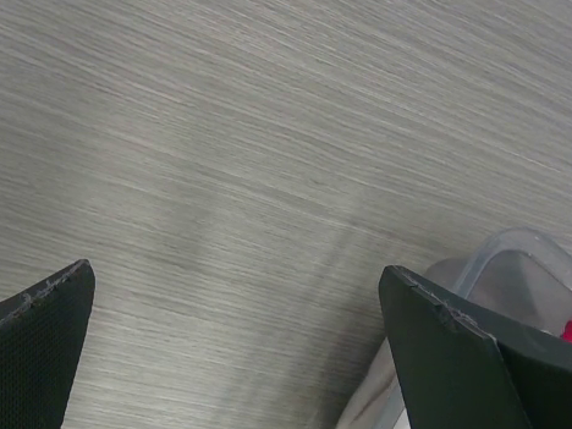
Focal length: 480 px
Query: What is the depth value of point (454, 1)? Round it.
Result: 41 centimetres
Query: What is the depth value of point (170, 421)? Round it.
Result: 32 centimetres
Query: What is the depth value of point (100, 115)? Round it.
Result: 31 centimetres
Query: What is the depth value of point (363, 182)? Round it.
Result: 37 centimetres
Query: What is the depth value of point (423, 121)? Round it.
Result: 39 centimetres
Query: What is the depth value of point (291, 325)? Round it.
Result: 35 centimetres
